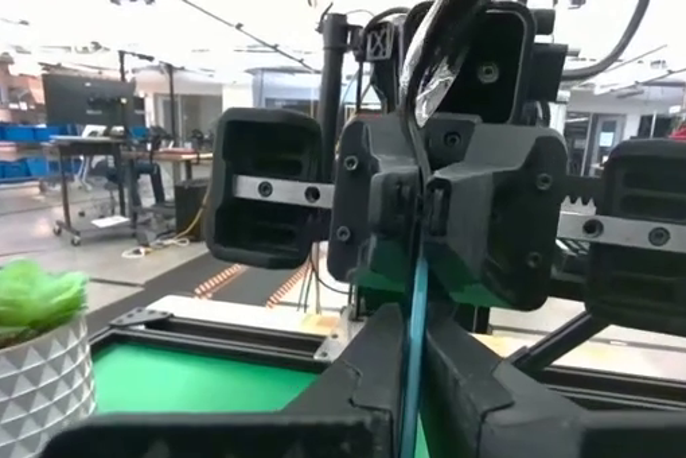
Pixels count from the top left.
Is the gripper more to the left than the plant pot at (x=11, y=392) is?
no

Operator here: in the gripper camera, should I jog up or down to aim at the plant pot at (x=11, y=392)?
down

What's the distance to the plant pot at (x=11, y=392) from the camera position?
0.313 meters

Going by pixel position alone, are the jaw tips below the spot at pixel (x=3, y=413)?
no

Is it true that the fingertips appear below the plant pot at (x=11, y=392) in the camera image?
no

